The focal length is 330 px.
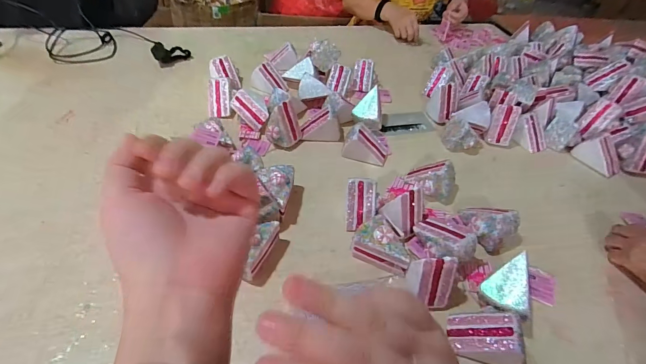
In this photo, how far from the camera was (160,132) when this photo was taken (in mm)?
716

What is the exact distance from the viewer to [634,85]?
782mm

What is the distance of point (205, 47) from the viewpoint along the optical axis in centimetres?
101.5

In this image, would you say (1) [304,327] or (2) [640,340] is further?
(2) [640,340]

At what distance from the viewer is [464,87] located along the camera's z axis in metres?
0.891

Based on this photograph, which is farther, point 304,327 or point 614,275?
point 614,275

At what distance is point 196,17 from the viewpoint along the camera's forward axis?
1885 millimetres

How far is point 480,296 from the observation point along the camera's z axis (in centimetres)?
46.5

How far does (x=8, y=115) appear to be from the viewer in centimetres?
73.0

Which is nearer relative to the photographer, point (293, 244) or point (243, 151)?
point (293, 244)

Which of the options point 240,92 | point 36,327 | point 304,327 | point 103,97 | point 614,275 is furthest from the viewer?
point 103,97

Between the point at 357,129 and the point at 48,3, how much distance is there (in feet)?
3.517

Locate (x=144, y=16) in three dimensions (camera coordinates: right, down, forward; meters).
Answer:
(-0.627, -0.581, 1.169)

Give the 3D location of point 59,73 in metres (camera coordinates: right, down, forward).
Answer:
(-0.698, -0.288, 0.882)

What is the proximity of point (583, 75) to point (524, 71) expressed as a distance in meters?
0.142

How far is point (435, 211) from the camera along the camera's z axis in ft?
1.974

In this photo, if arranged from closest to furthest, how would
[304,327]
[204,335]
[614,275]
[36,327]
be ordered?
[304,327]
[204,335]
[36,327]
[614,275]

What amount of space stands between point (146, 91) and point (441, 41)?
95.3cm

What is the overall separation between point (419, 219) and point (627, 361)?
31.7 centimetres

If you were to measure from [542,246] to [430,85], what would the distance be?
1.647ft

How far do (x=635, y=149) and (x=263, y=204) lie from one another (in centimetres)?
77.7

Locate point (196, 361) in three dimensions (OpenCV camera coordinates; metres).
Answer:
(-0.066, 0.094, 0.174)

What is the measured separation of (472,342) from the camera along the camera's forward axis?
1.373ft
